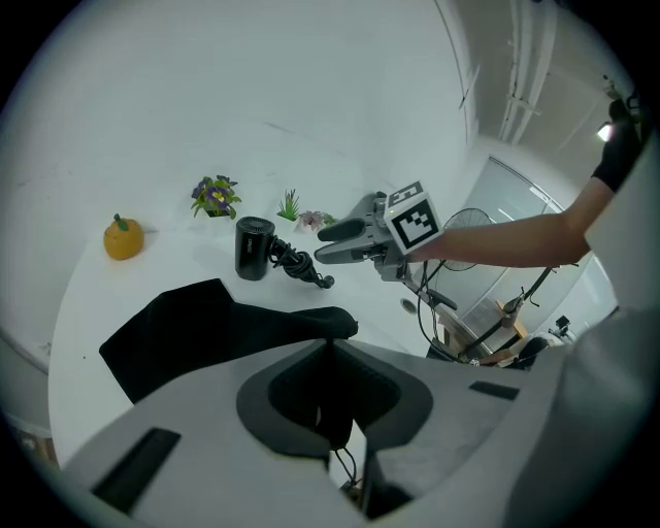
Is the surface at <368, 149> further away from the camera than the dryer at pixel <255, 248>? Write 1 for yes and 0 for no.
1

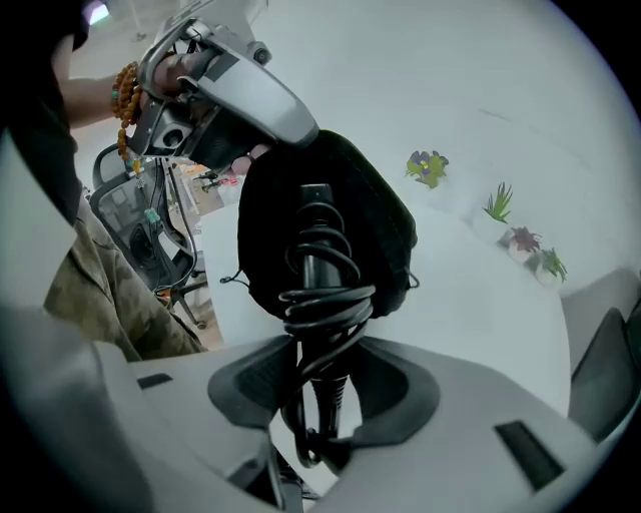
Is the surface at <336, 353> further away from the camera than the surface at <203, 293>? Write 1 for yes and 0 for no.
0

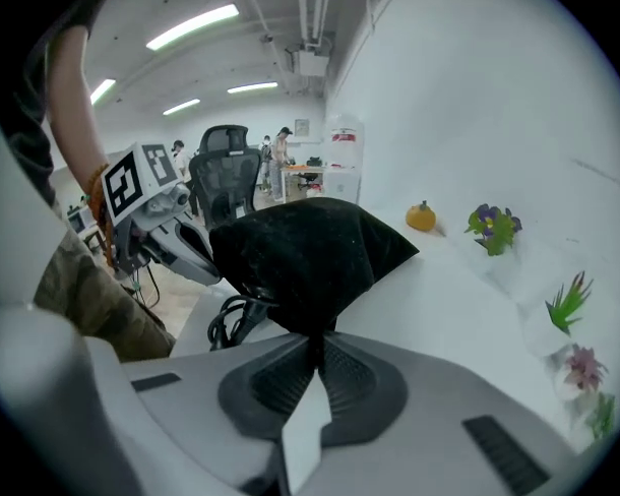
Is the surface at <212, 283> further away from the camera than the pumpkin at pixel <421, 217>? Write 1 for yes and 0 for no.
0

